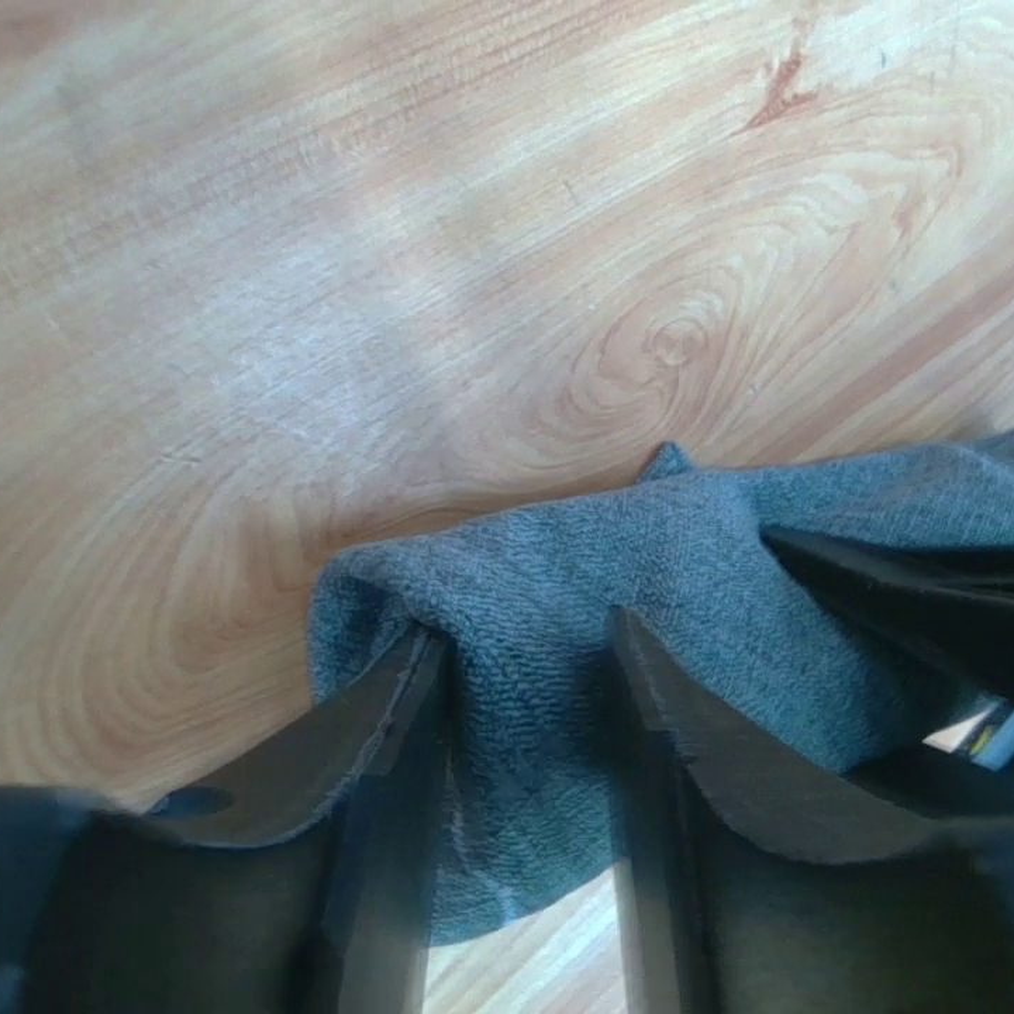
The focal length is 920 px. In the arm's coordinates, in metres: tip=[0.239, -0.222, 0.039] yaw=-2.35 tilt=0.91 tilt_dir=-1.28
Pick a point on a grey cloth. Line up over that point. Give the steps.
Grey cloth: pixel (511, 582)
Going straight down, the gripper lands at: (529, 632)
Offset right in the picture ≈ -0.003 m
Offset up in the picture ≈ 0.009 m
Picture right, in the arm's axes = (cos(yaw), sin(yaw)) = (cos(-2.35), sin(-2.35)) = (-0.703, -0.711)
Picture up, in the arm's axes = (-sin(yaw), cos(yaw)) = (0.711, -0.703)
Move = offset right * picture right + offset up * picture up = -0.003 * (-0.703, -0.711) + 0.009 * (0.711, -0.703) = (0.009, -0.004) m
New position = tip + move = (0.239, -0.222) + (0.009, -0.004) = (0.248, -0.226) m
Distance to move = sqrt(0.009^2 + (-0.004)^2) = 0.010 m
Lined up to begin with (within 0.02 m)? 0.010 < 0.02, so yes
